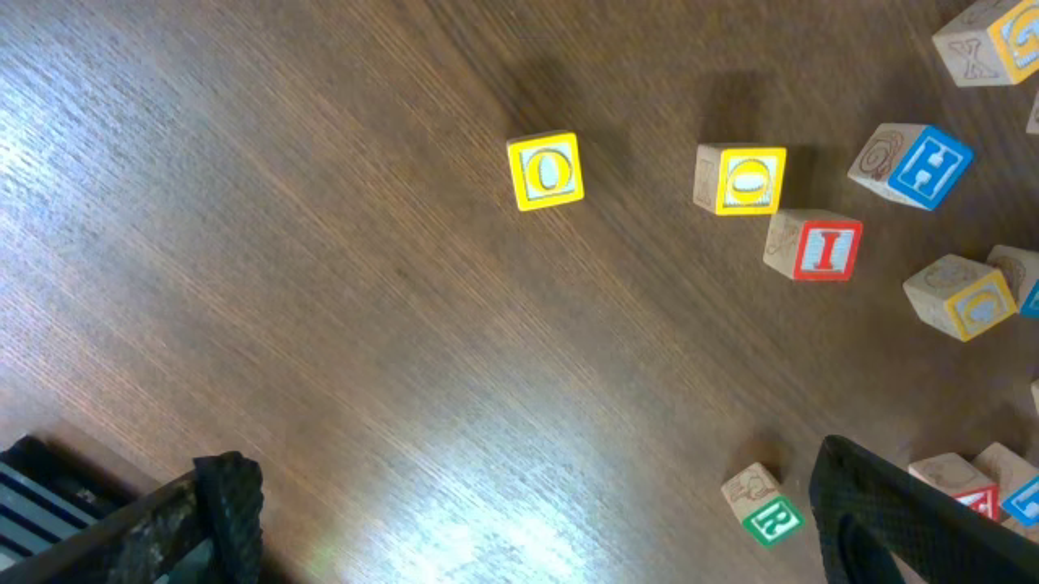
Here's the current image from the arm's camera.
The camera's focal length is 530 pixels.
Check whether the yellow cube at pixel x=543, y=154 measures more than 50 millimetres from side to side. No.
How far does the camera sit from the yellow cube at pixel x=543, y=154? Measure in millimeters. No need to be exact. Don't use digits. Two hundred thirty-two millimetres.
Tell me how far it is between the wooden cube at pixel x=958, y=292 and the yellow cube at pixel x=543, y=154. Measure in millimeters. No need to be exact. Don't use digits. Two hundred twenty-four millimetres.
